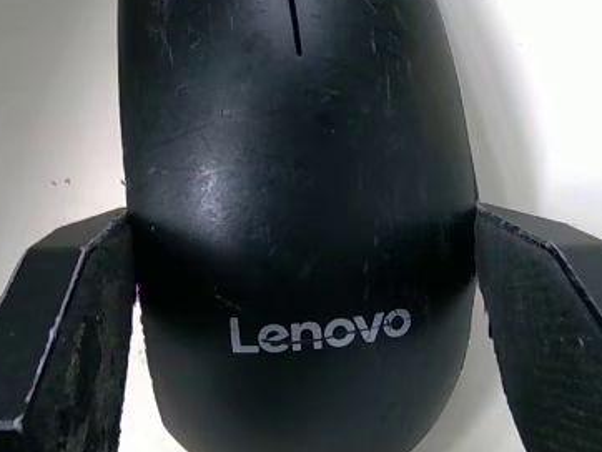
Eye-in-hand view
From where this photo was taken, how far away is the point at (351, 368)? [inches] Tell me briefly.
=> Measured from the camera, the point at (351, 368) is 3.8 inches away.
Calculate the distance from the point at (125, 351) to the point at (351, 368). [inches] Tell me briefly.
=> The Euclidean distance from the point at (125, 351) to the point at (351, 368) measures 1.3 inches.
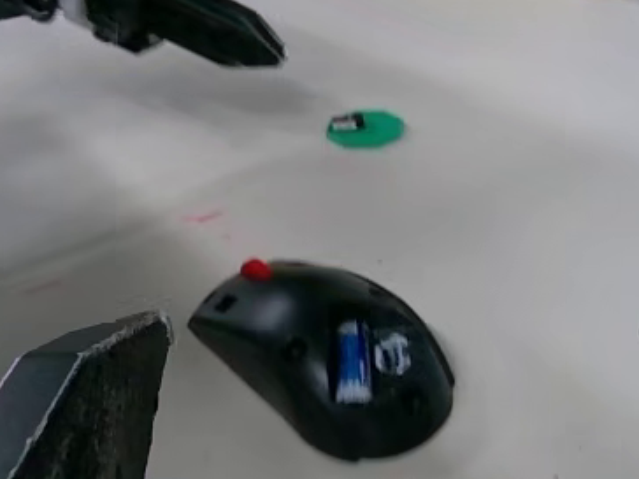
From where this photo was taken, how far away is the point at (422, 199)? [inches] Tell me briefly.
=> Measured from the camera, the point at (422, 199) is 14.0 inches away.
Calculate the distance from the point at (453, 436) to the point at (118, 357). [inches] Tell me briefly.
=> The Euclidean distance from the point at (453, 436) to the point at (118, 357) measures 6.6 inches.
